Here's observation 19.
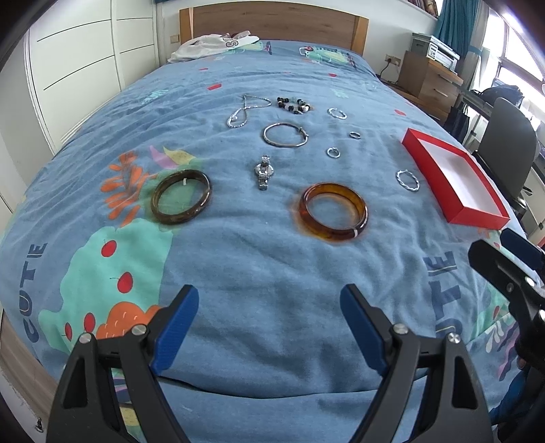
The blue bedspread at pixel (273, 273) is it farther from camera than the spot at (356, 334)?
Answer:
yes
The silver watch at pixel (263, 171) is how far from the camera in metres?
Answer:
approx. 0.246 m
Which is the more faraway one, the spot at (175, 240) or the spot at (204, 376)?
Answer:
the spot at (175, 240)
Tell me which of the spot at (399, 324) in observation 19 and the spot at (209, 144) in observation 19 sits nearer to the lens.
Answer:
the spot at (399, 324) in observation 19
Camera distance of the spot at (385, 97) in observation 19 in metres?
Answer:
approx. 0.580 m
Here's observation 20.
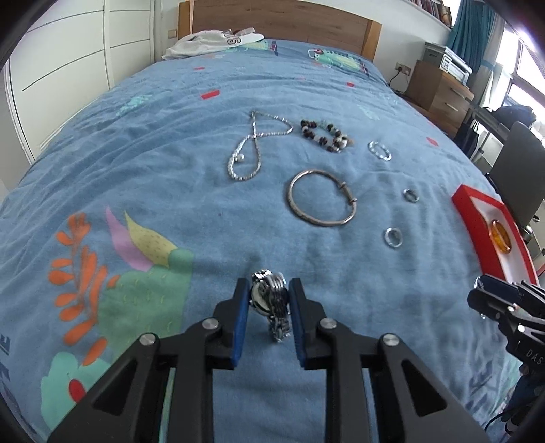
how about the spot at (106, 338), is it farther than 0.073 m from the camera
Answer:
yes
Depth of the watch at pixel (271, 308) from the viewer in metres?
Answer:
approx. 0.108 m
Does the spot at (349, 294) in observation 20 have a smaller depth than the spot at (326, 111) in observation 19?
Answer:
yes
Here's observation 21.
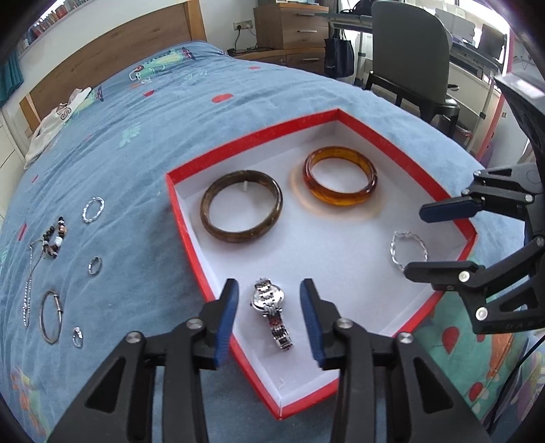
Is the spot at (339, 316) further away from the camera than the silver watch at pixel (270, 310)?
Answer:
no
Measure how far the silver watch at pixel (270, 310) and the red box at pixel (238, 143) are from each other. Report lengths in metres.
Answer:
approx. 0.150 m
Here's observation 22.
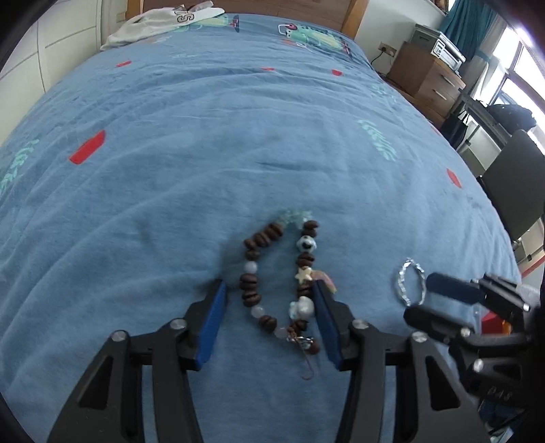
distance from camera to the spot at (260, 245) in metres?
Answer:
approx. 0.121 m
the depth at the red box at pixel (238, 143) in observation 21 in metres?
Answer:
approx. 0.187 m
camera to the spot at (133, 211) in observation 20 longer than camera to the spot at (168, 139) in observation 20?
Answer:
no
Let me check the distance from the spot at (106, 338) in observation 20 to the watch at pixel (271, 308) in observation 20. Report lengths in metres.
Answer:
approx. 0.127 m
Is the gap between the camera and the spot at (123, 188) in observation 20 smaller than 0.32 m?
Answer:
yes
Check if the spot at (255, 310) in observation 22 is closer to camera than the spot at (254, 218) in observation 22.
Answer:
yes
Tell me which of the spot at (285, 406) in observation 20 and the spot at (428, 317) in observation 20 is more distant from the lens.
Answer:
the spot at (428, 317) in observation 20
